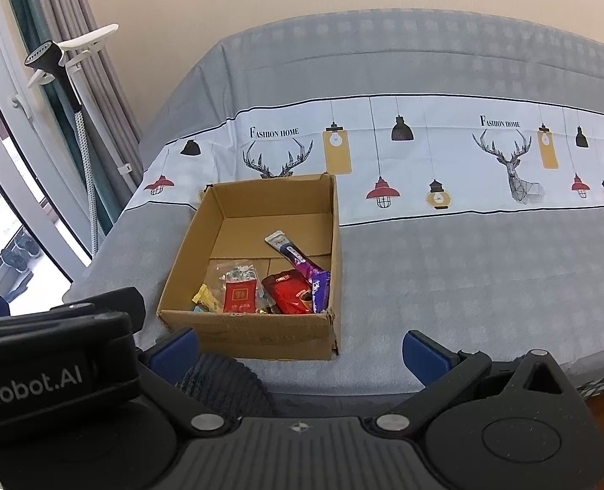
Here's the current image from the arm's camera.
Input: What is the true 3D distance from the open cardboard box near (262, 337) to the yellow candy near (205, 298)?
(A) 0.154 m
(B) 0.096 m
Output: (A) 0.154 m
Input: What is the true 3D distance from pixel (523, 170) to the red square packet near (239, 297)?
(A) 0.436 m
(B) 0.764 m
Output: (B) 0.764 m
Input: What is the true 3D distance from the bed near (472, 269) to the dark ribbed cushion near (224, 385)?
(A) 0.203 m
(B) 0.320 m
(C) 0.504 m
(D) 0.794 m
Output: (C) 0.504 m
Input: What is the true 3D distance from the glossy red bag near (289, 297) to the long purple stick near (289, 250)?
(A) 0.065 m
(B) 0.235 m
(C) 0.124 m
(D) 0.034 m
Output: (C) 0.124 m
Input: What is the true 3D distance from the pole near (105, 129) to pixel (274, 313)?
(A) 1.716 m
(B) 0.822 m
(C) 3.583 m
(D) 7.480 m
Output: (B) 0.822 m
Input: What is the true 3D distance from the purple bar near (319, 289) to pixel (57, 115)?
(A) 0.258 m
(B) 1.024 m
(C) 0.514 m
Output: (B) 1.024 m
